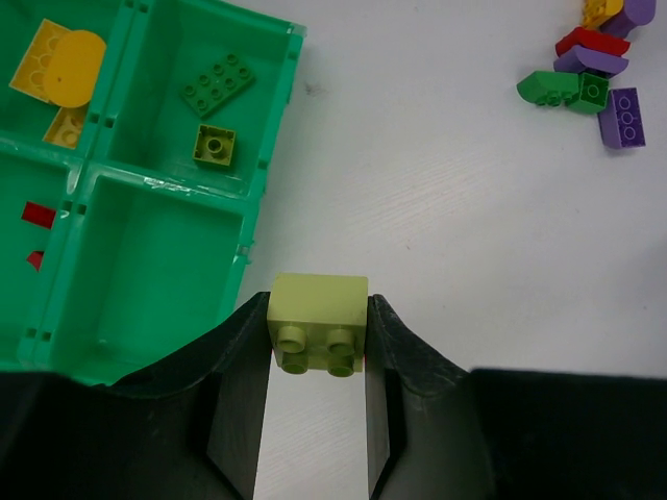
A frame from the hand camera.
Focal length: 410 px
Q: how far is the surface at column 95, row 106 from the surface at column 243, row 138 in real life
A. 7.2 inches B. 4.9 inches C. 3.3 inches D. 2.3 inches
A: B.
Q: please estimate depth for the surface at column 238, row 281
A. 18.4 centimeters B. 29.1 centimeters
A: B.
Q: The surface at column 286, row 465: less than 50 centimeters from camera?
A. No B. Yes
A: B.
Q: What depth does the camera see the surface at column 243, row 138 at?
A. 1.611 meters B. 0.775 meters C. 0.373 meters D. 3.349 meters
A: C.
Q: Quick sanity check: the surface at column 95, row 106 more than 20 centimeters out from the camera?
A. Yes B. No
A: A.
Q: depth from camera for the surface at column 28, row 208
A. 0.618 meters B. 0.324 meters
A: B.
